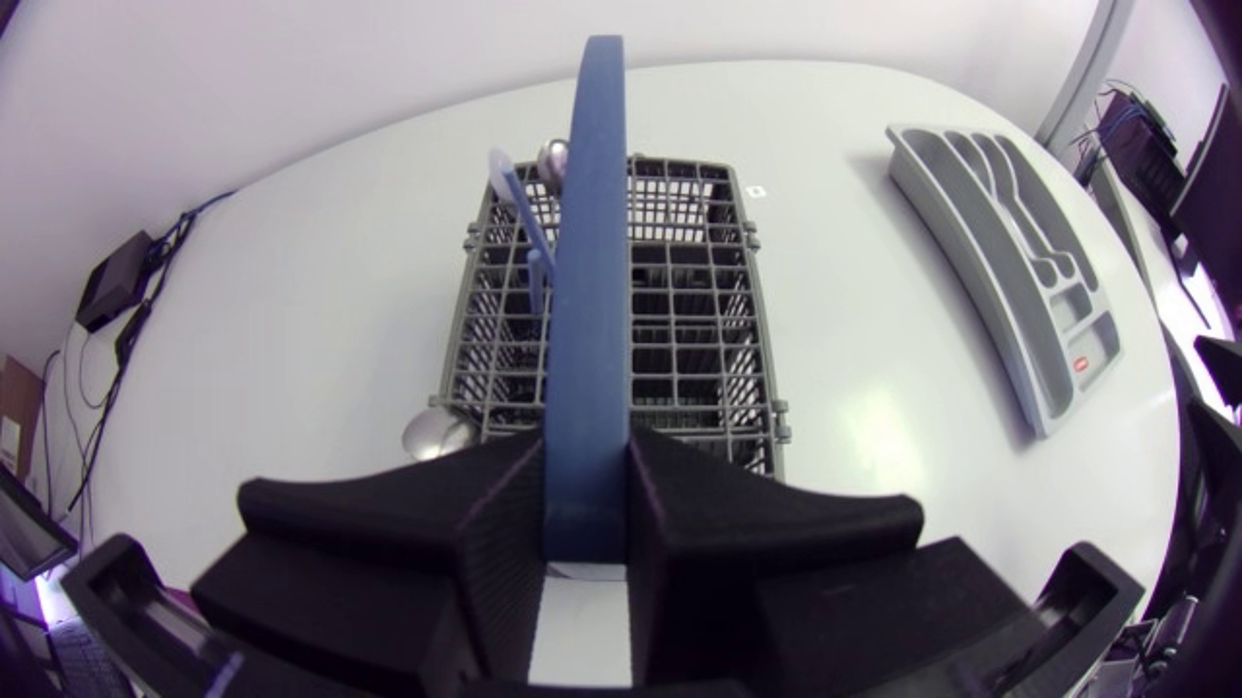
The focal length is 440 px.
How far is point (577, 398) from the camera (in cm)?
9.6
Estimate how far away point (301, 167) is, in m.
0.48
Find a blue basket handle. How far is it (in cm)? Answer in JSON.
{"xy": [596, 231], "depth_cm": 11.5}
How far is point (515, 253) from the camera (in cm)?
23.8
